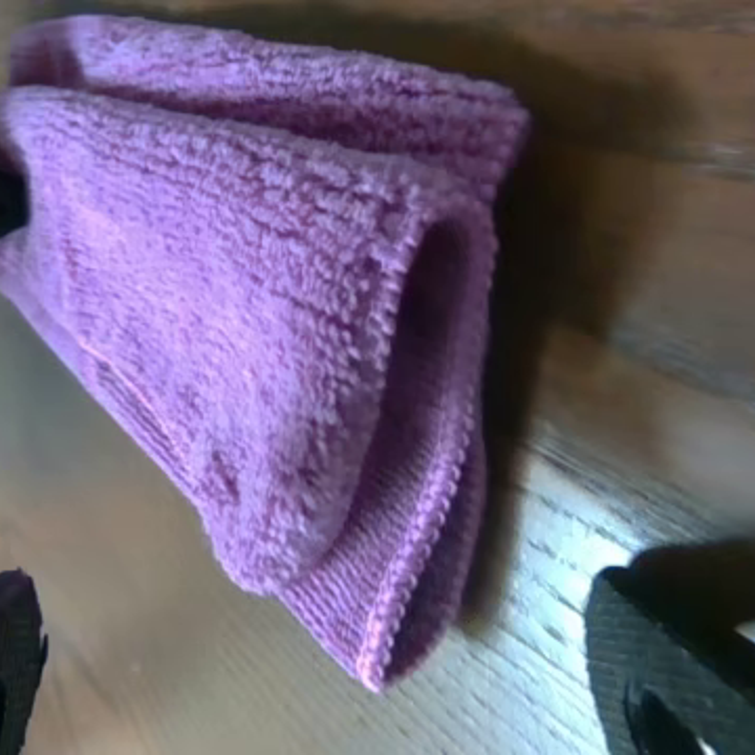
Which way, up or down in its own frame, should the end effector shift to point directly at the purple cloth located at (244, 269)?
up
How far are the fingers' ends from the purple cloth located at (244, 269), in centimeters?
5.4
